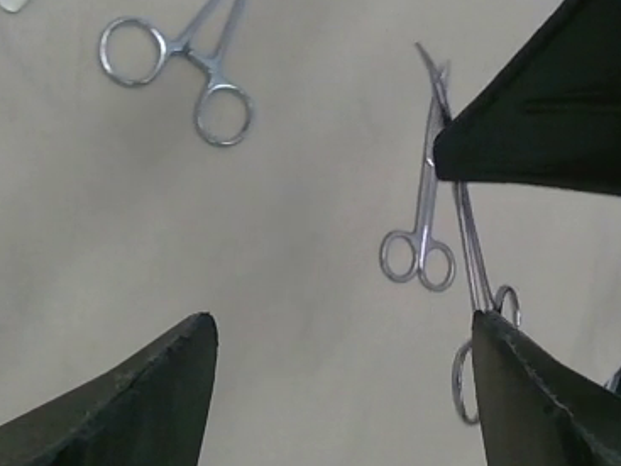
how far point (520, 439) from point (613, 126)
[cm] 10.4 cm
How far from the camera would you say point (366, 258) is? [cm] 34.7 cm
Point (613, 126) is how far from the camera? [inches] 6.7 in
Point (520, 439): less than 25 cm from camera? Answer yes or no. Yes
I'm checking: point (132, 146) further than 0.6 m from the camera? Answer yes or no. No
